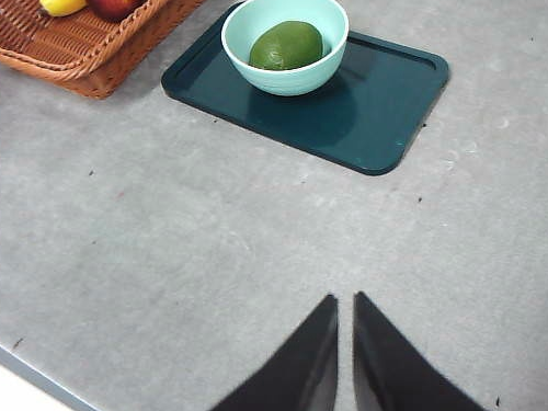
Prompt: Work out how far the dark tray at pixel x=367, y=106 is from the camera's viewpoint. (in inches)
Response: Around 19.0 inches.

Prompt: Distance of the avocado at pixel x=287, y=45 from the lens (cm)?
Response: Around 45.4 centimetres.

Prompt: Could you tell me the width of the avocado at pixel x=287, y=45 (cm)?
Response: Around 6.6 centimetres.

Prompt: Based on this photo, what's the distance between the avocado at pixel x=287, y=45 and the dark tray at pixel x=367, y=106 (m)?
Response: Around 0.095 metres.

